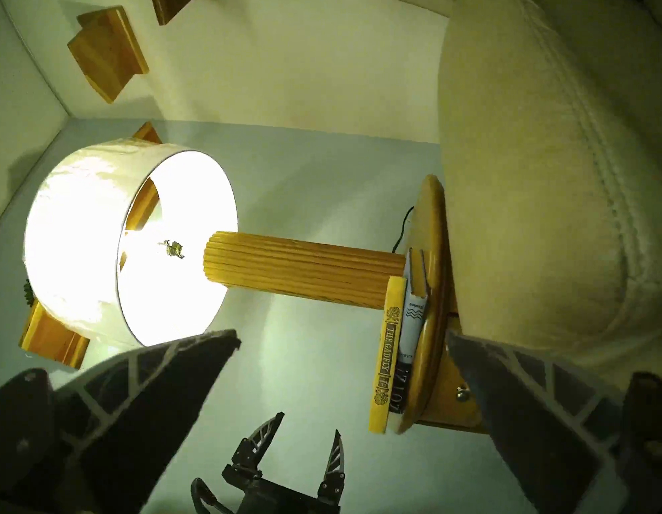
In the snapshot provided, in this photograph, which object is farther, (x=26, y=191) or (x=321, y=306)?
(x=26, y=191)

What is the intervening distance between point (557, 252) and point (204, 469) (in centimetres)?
100.4

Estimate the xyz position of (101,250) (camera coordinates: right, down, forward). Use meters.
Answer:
(-0.385, -0.009, 0.513)

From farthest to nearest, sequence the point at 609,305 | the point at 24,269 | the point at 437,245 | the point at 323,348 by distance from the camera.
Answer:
the point at 24,269, the point at 323,348, the point at 437,245, the point at 609,305

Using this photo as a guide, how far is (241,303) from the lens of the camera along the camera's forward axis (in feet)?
3.426

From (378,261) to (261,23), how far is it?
955 millimetres

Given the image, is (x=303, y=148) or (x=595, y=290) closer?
(x=595, y=290)

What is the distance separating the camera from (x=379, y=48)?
102.8cm

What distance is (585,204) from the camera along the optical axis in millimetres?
116

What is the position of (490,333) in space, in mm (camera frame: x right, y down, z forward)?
(94, 46, 186)

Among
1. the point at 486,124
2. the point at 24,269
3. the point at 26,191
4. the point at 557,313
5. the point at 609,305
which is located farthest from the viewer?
the point at 26,191

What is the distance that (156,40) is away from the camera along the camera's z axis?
1134 millimetres

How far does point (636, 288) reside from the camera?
0.098m

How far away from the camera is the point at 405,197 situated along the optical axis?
4.005ft

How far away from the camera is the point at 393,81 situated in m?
1.130

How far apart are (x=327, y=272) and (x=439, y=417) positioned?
32.0 cm

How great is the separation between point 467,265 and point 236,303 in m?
0.928

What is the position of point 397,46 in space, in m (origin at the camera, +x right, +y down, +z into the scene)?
(0.221, -0.699, 1.003)

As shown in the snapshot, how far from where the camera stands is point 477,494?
74.8 centimetres

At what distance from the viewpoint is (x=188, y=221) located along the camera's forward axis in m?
0.948

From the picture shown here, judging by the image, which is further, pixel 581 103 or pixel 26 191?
pixel 26 191

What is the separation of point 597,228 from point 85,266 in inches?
26.17

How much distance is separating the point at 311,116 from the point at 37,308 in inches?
47.55
